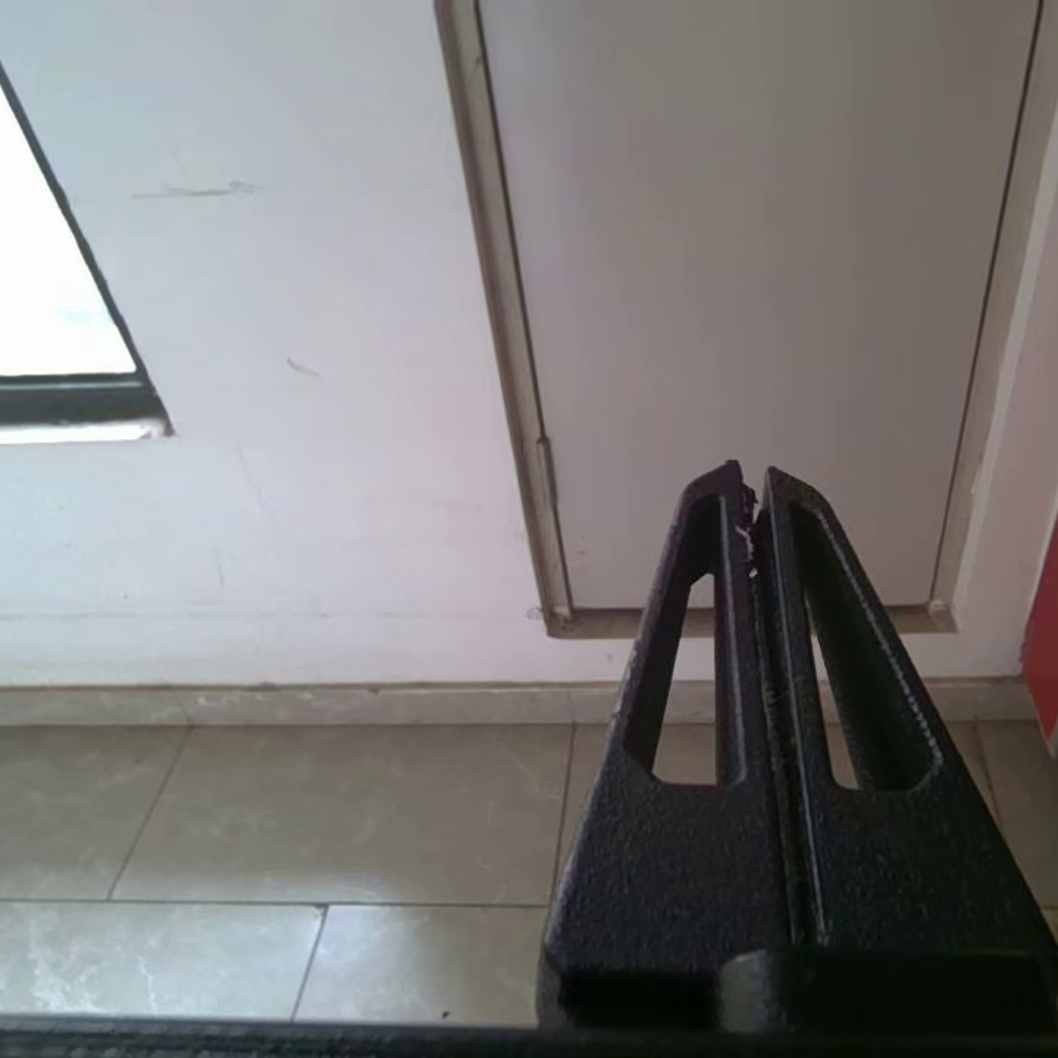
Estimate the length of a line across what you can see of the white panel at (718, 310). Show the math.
True size: about 50.4 cm
Edge pixels: (523, 310), (982, 310)
Apparent size = 982 - 523 = 459 px
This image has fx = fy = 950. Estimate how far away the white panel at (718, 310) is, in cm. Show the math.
Depth = focal length * true size / apparent size = 950 * 50.4 / 459 = 104.3 cm
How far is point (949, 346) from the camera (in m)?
1.07
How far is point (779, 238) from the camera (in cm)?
99.3
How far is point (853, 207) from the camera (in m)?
0.97
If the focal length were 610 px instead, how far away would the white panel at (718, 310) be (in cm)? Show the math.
Depth = focal length * true size / apparent size = 610 * 50.4 / 459 = 67.0 cm
